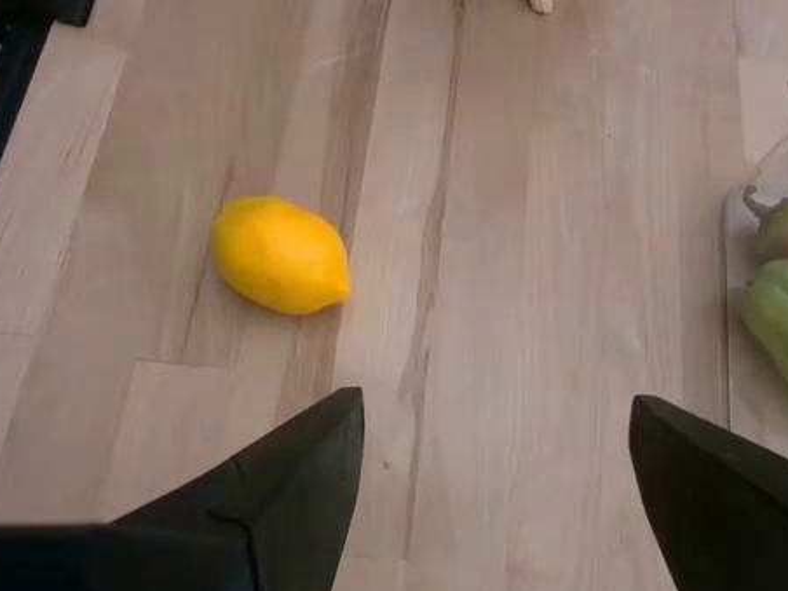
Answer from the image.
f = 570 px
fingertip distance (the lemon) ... 17.2 centimetres
